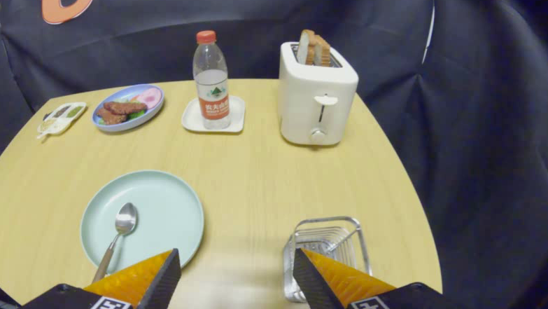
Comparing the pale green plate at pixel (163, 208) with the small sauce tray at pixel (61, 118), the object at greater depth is the small sauce tray.
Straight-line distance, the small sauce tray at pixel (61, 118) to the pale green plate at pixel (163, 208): 53 centimetres.
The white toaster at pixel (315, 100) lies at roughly 35 centimetres from the camera.
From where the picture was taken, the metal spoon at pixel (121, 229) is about 26 centimetres away.
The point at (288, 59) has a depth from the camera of 38 centimetres.
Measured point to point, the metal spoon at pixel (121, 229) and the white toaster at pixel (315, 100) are 38 centimetres apart.
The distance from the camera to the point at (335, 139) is 43 centimetres.
